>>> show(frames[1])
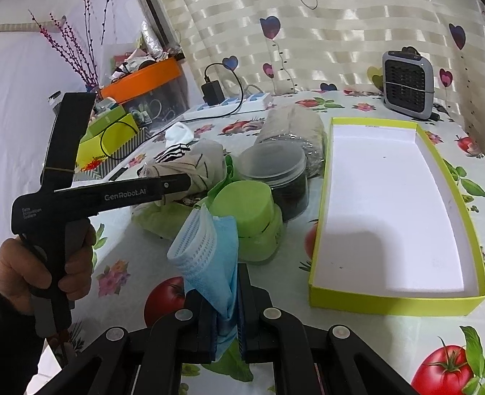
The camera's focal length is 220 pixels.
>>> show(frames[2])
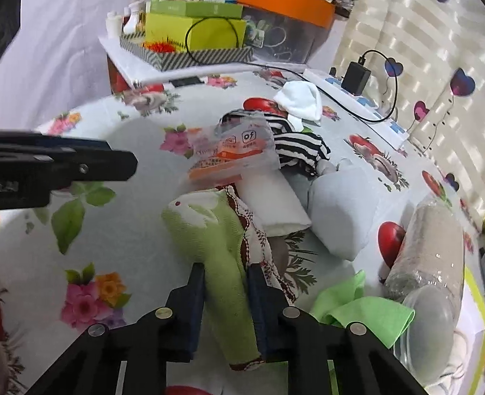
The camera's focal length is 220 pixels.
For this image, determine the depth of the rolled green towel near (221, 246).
Approx. 12 centimeters.
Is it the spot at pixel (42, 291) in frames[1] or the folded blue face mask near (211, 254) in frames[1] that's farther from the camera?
The spot at pixel (42, 291) in frames[1].
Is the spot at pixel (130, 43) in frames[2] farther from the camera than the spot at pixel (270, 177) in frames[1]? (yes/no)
Yes.
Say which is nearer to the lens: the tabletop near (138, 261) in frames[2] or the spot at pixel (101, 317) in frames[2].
The spot at pixel (101, 317) in frames[2].
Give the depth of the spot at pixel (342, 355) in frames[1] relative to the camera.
Approx. 5 centimeters.
